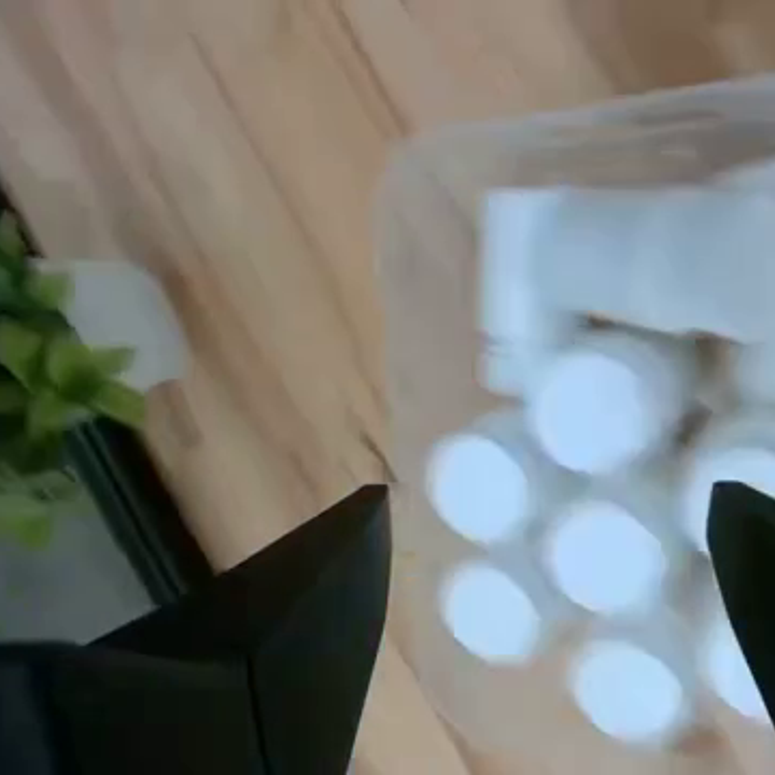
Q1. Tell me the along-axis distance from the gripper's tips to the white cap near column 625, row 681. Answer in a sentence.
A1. In the gripper's forward direction, the gap from the tips to the white cap near column 625, row 681 measures 7.1 centimetres.

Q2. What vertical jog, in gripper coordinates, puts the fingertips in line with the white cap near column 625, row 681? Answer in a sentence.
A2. In the end effector's frame, the vertical correction needed to align with the white cap near column 625, row 681 is 9.8 centimetres down.

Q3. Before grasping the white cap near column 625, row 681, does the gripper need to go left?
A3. nope

